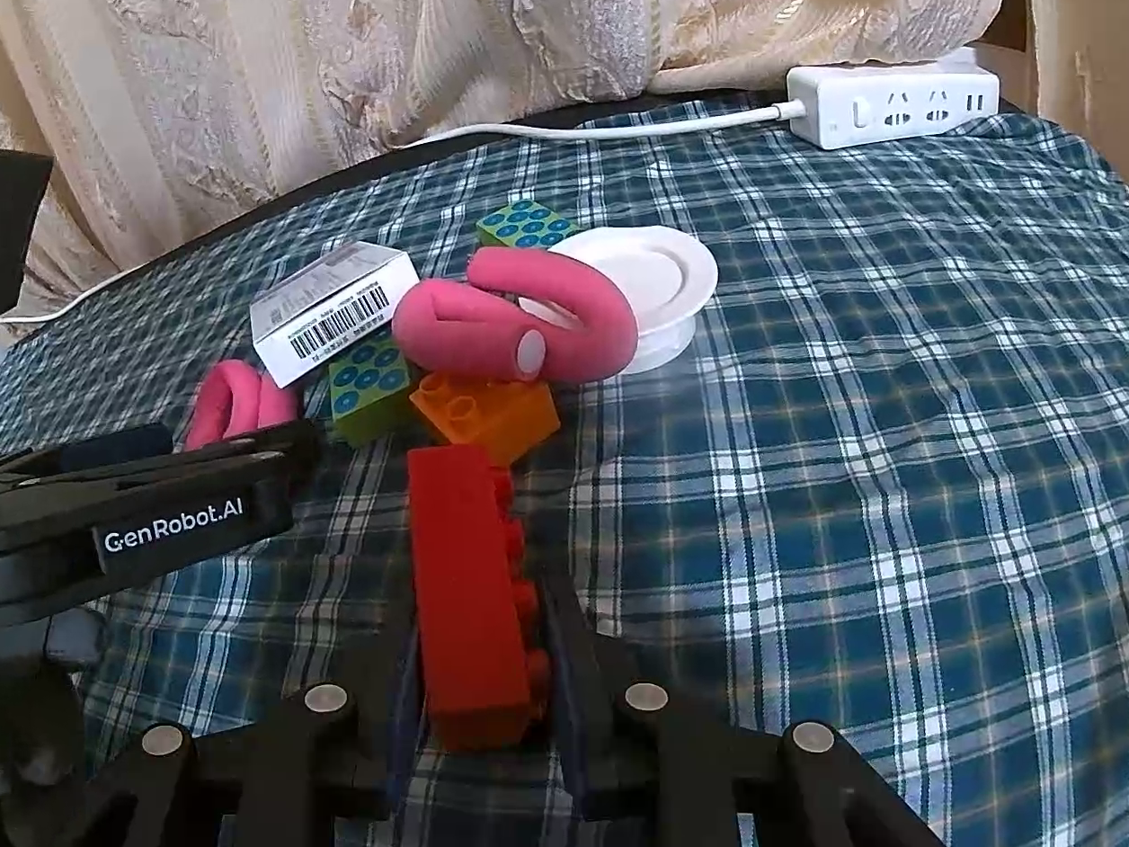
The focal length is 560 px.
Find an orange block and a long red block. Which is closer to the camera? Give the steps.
Orange block: at (504, 418), depth ~ 15.1 cm
Long red block: at (475, 609), depth ~ 10.1 cm
Depths: 10.1 < 15.1
Closer: long red block
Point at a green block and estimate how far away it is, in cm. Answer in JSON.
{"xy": [524, 223], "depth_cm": 22.6}
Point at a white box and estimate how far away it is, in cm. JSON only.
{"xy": [350, 292], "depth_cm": 18.2}
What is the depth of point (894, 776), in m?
0.076
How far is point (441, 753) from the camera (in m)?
0.112
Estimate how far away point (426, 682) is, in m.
0.092
